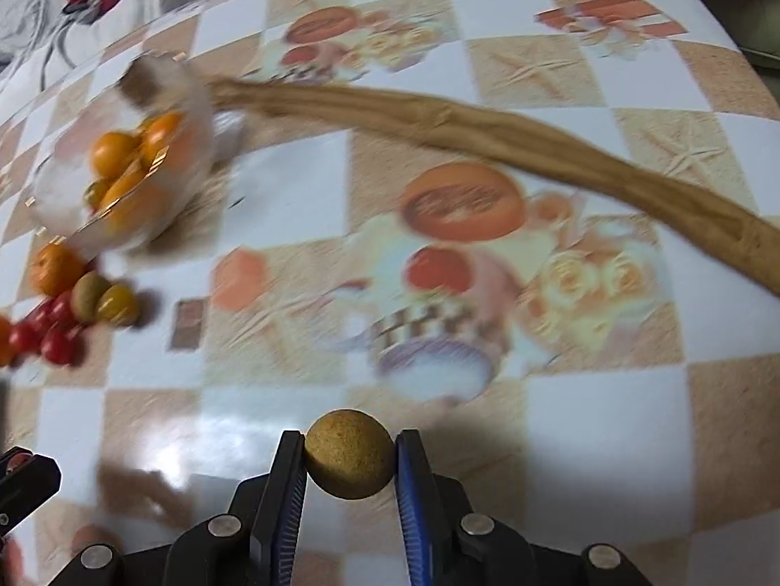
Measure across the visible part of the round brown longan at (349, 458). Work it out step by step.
True size ≈ 2.4 cm
Edges: (349, 409), (349, 499)
Apparent size = 499 − 409 = 90 px
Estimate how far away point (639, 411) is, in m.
0.13
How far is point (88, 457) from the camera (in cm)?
19.1
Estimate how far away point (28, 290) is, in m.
0.25
